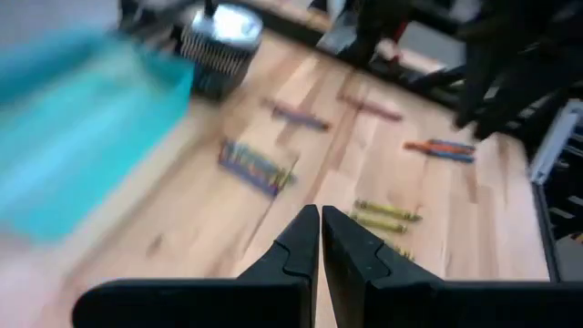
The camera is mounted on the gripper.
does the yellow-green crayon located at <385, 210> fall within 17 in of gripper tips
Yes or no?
Yes.

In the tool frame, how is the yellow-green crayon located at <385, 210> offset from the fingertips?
Right: 4.3 in; down: 5.1 in; forward: 9.8 in.

